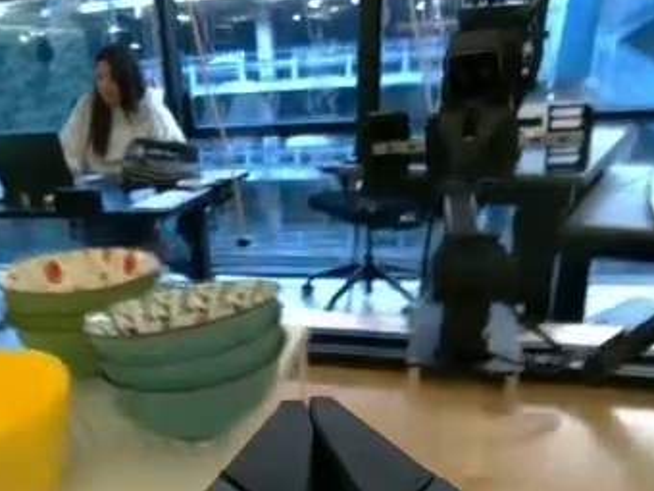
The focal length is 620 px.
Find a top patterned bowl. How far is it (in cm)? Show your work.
Position in the image: (68, 295)
Endpoints: (4, 293), (158, 269)
Size in the image = √((158 − 4)² + (293 − 269)²) = 156 px
Real size ≈ 10.7 cm
Depth = focal length × real size / size in the image = 620 × 10.7 / 156 = 42.5 cm
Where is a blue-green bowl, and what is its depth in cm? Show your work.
Position in the image: (214, 370)
Endpoints: (111, 383), (275, 349)
Size in the image = √((275 − 111)² + (383 − 349)²) = 167 px
Real size ≈ 9.2 cm
Depth = focal length × real size / size in the image = 620 × 9.2 / 167 = 34.2 cm
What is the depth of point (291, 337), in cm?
51.0
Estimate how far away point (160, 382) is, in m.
0.328
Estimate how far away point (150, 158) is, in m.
2.361
